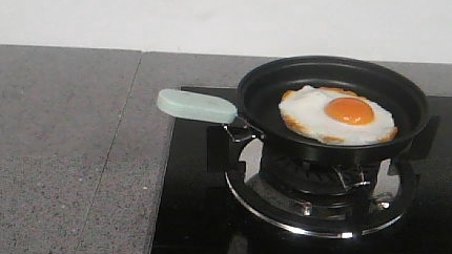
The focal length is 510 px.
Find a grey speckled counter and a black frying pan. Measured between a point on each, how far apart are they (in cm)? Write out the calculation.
Grey speckled counter: pixel (7, 217), depth: about 44.9 cm
Black frying pan: pixel (263, 93), depth: about 48.6 cm
Offset in the image plane: about 25.2 cm
Depth offset = 48.6 - 44.9 = 3.7 cm
Distance = sqrt(offset in the image plane^2 + depth offset^2) = sqrt(25.2^2 + 3.7^2) = 25.5 cm
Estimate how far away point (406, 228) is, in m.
0.448
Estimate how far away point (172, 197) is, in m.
0.473
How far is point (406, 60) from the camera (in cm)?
72.2
